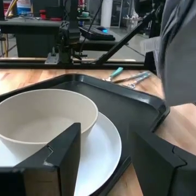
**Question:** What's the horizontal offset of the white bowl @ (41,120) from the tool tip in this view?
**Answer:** 107 millimeters to the left.

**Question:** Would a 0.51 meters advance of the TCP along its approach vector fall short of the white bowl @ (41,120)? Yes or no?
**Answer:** No.

